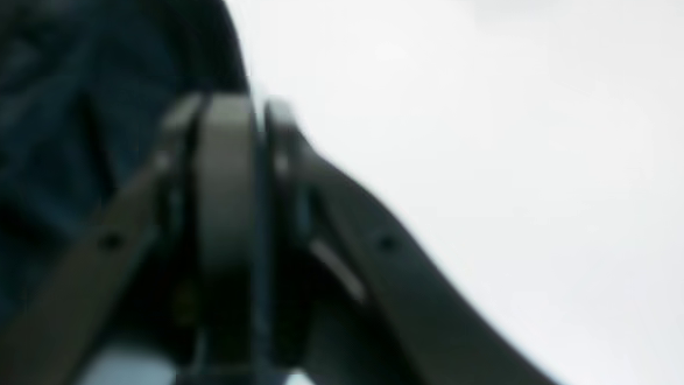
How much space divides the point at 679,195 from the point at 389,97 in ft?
0.440

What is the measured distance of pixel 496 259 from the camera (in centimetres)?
25.2

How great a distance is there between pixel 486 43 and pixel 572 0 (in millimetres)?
52

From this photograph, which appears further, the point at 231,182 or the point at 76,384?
the point at 231,182

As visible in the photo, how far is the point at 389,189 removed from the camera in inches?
9.59

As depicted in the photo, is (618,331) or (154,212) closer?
(154,212)

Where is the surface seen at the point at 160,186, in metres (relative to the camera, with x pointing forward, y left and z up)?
(0.093, 0.027, 0.001)

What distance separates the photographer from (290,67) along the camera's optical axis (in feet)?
0.794

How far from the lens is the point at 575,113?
0.284 metres

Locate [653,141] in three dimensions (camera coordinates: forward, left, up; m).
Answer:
(0.294, -0.131, 0.022)

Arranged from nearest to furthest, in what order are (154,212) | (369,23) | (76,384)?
1. (76,384)
2. (154,212)
3. (369,23)

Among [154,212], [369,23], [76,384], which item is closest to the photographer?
[76,384]

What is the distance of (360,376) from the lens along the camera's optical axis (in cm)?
8.1

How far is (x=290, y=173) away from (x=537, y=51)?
0.216m

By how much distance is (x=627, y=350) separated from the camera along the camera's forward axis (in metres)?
0.262

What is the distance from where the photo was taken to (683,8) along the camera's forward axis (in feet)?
1.056

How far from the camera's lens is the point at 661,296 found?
27.5cm

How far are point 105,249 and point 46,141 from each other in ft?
0.376

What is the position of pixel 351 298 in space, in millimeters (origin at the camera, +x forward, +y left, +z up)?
(80, -1, -13)

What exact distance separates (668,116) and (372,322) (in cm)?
26.9

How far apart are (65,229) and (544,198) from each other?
183 millimetres

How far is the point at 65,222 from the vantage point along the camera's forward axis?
0.176m

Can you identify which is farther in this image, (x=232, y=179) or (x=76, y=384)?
(x=232, y=179)
